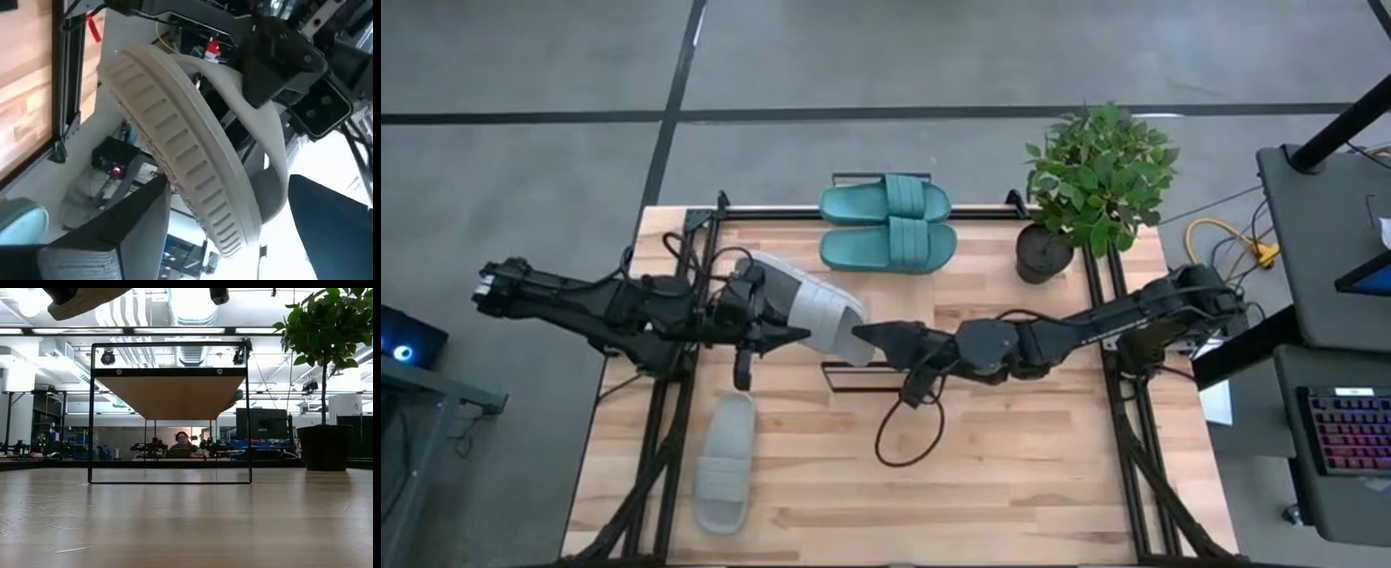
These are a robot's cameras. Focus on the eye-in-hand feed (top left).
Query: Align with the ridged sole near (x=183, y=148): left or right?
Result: left
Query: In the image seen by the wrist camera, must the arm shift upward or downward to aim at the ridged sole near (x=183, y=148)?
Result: up
